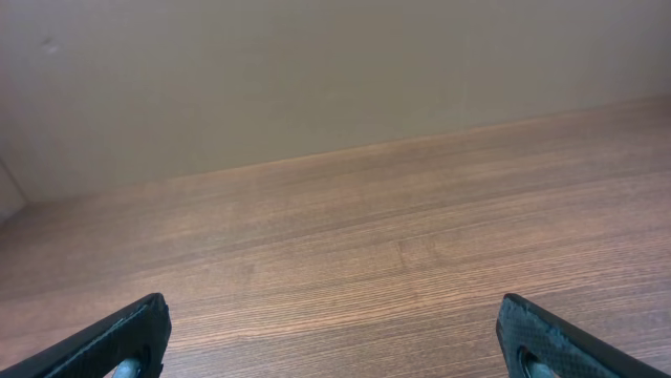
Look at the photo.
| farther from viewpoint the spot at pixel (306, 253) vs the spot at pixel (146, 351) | the spot at pixel (306, 253) |
